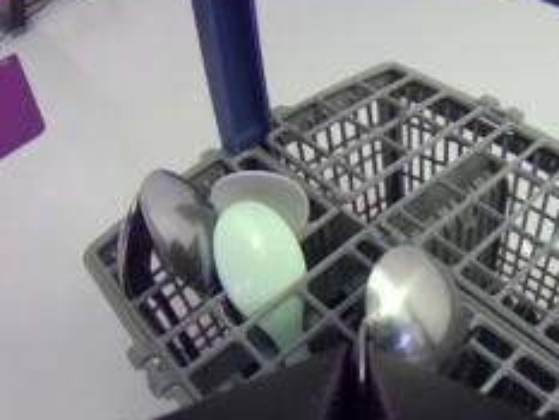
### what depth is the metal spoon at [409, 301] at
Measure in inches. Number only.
4.1

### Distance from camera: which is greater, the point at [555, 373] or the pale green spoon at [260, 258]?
pale green spoon at [260, 258]

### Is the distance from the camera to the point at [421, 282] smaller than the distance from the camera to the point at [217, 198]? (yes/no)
yes

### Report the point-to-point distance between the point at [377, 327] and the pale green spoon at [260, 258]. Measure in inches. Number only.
1.7

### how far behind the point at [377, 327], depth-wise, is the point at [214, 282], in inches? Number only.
1.5

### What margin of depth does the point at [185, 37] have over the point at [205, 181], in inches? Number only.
14.0

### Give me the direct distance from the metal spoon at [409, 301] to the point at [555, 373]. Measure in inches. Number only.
1.7

